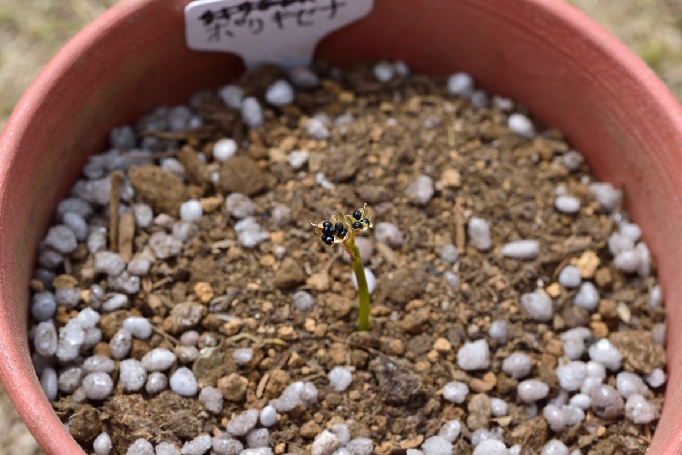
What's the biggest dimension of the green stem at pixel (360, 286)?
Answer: 0.018m
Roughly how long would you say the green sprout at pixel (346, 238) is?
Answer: 0.022m
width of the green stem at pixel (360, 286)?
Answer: 0.002m
